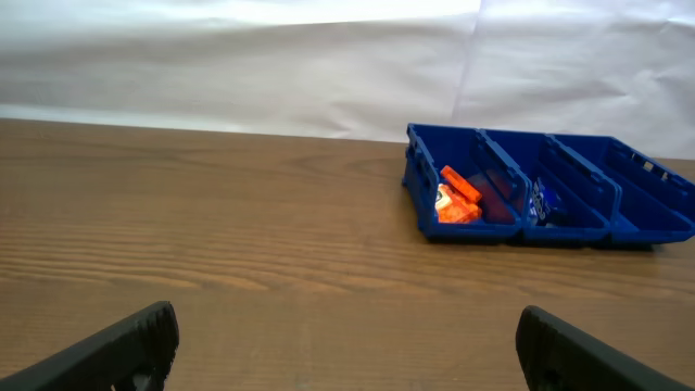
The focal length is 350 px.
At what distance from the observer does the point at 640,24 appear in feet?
1.687

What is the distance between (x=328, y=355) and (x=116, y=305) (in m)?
0.181

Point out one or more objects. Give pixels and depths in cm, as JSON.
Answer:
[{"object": "white wall", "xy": [240, 65], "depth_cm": 54.7}, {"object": "tray", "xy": [418, 178], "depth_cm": 41.4}]

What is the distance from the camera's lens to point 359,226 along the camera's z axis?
411mm

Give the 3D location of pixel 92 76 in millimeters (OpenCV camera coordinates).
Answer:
(-392, -191, 554)

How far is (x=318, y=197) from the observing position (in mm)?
457

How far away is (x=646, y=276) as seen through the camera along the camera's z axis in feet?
1.226

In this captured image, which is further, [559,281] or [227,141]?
[227,141]

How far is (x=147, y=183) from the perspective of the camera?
452mm

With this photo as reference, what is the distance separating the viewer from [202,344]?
26.8cm

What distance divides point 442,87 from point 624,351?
0.411 m

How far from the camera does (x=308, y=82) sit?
1.831 ft

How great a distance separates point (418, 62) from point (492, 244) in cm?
30.0

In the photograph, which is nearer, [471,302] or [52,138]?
[471,302]

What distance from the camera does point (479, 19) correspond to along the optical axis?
0.505 metres

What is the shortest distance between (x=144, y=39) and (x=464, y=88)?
498 millimetres

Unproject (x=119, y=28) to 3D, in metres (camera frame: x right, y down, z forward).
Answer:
(-0.327, -0.249, 0.519)

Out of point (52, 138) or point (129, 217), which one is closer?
point (129, 217)
